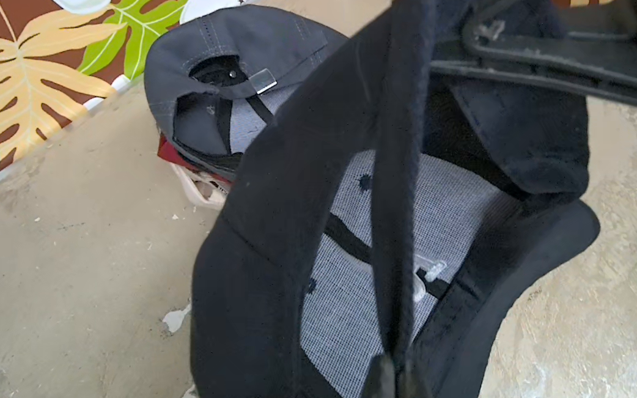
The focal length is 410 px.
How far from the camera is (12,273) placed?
0.519 meters

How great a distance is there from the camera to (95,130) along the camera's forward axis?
61.7cm

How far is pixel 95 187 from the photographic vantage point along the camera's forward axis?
1.837ft

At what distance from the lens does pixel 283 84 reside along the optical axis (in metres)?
0.407

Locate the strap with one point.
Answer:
(398, 170)

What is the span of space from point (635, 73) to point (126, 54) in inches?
27.93

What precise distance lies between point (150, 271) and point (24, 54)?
1.076 ft

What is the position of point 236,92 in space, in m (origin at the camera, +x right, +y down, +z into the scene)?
(-0.072, -0.094, 0.395)

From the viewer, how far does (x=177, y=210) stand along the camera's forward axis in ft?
1.688

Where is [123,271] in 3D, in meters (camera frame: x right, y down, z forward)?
(-0.196, 0.066, 0.488)

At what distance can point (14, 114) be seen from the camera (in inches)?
24.30

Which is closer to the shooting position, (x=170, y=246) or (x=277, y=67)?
(x=277, y=67)

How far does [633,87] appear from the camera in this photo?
3.27 inches

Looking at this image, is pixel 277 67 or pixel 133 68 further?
pixel 133 68

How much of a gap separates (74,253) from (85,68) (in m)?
0.268

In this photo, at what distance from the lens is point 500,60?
0.092 metres

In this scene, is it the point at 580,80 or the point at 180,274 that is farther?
the point at 180,274

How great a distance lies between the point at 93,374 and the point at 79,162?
265 mm
